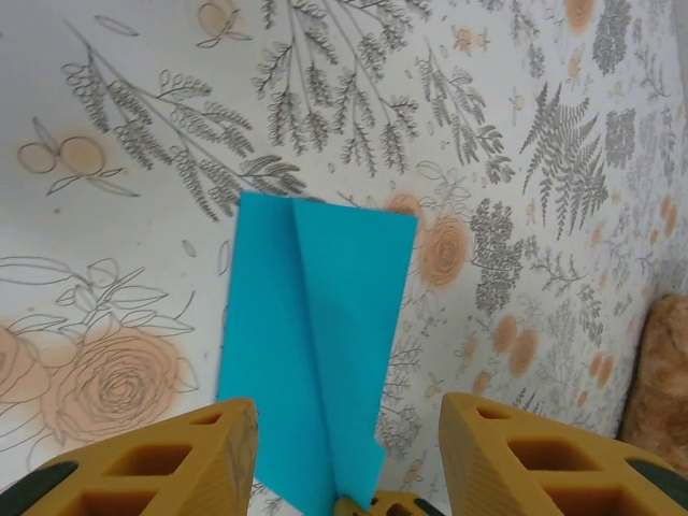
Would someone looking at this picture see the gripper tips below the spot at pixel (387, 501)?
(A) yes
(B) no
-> B
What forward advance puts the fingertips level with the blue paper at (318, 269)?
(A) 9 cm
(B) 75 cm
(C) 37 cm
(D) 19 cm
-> A
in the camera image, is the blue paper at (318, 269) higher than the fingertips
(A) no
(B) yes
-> B
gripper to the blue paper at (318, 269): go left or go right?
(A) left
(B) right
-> A
